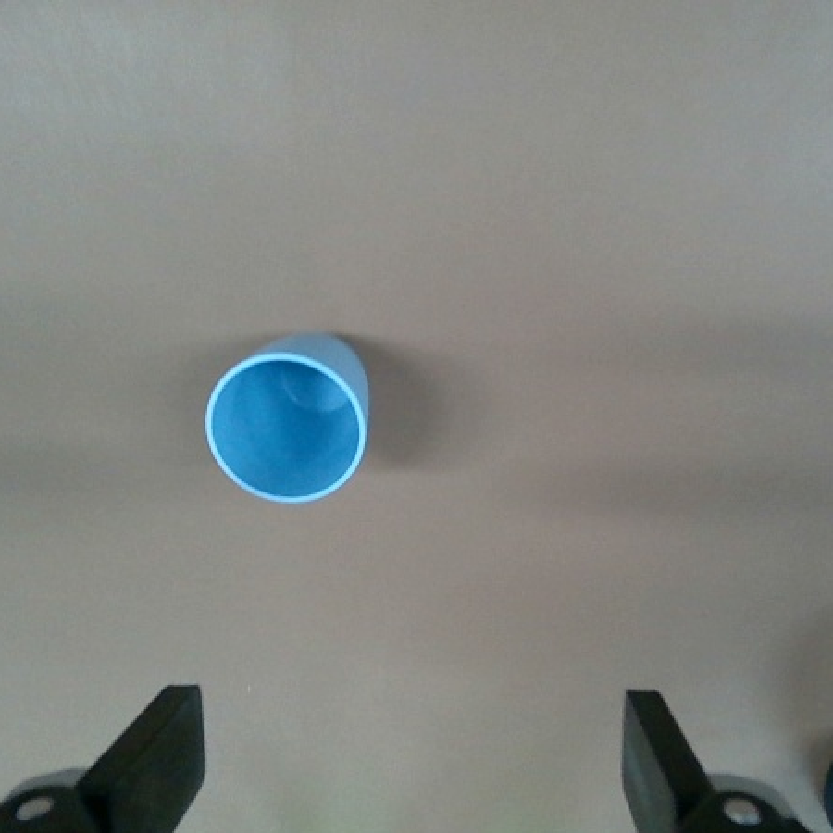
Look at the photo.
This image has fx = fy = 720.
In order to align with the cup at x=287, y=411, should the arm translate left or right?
left
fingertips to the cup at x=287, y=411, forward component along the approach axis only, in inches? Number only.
11.2
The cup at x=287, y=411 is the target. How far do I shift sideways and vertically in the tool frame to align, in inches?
left 3.8; up 1.9
